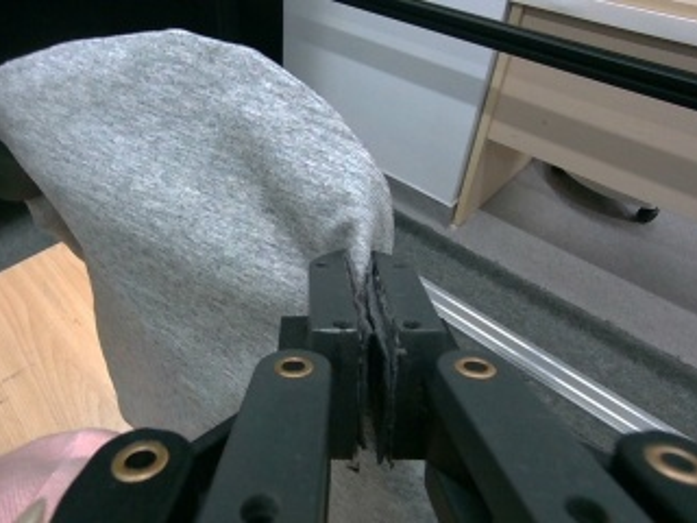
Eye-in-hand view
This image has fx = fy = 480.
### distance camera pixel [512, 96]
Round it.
1.2 meters

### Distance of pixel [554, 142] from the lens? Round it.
1.2 meters

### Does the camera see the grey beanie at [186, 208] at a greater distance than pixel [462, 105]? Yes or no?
no

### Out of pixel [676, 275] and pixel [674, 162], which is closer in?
pixel [674, 162]

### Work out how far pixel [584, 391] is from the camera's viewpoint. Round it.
1.1 meters

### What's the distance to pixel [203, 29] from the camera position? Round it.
1.4 meters

